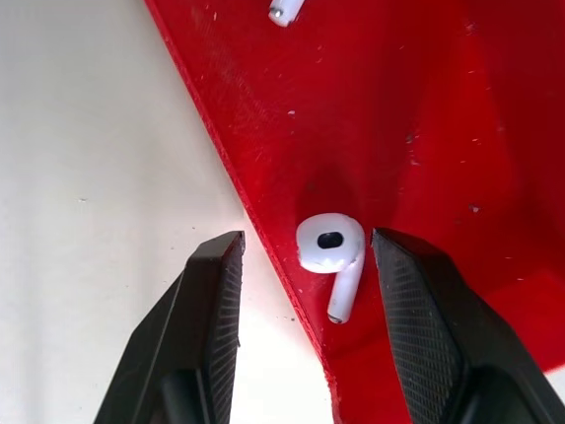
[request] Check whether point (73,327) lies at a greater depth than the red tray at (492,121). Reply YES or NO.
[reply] YES
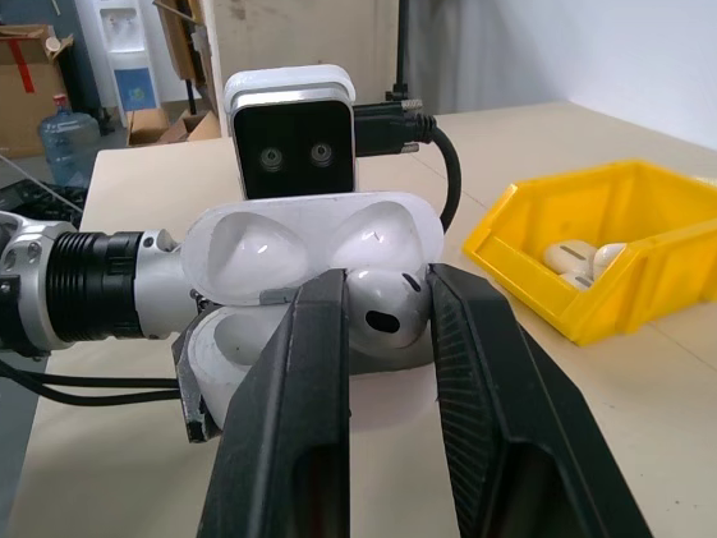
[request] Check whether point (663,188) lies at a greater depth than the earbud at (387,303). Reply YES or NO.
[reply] YES
